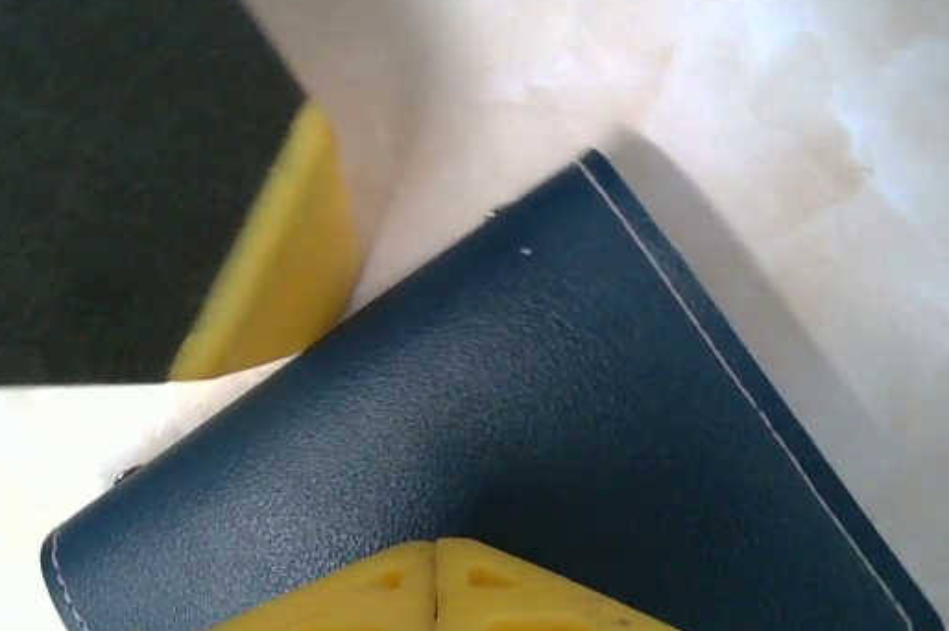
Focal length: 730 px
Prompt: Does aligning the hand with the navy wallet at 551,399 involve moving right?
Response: Yes

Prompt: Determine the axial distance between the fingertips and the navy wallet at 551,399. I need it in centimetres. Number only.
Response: 1.6

